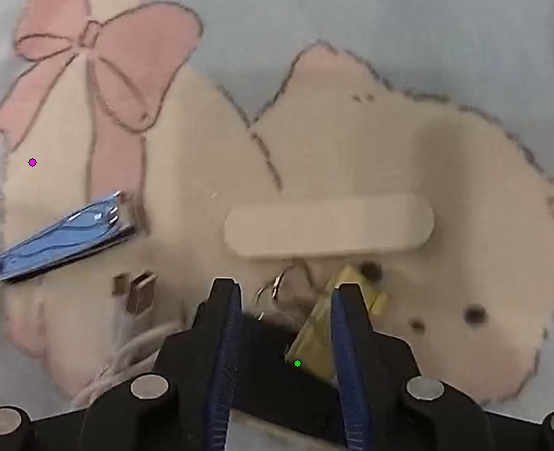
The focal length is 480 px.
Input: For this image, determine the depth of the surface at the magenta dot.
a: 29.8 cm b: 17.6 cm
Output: b
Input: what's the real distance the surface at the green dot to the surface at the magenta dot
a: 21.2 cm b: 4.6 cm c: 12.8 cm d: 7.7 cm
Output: c
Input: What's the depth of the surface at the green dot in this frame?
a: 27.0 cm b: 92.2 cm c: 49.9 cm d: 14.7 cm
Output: d
